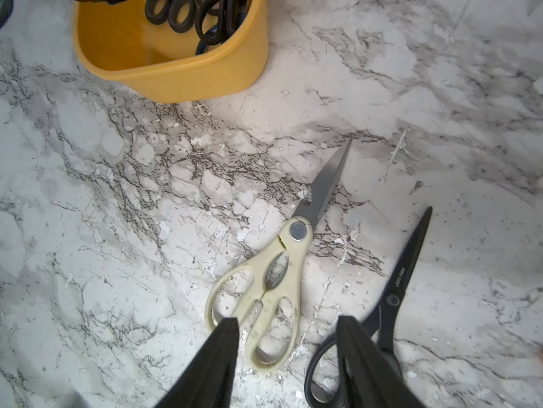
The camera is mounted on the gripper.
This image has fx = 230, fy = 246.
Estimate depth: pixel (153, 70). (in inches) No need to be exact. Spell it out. Seven inches.
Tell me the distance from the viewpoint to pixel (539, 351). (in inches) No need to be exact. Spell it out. Six inches.
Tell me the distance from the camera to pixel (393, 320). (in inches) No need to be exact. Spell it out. Seven inches.
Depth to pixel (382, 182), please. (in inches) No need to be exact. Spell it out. Seven inches.
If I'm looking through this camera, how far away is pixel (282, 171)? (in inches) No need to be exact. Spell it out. Eight inches.
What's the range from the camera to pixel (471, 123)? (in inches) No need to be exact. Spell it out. Seven inches.
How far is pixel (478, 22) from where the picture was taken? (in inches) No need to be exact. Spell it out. Seven inches.
